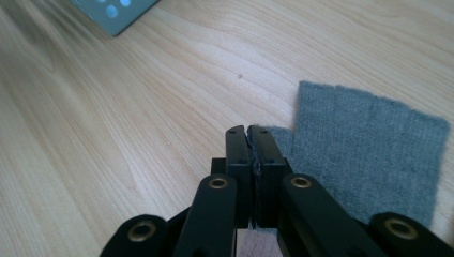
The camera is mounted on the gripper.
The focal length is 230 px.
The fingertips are 4.7 centimetres off the table.
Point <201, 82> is 0.0 centimetres above the table.
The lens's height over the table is 15.5 centimetres.
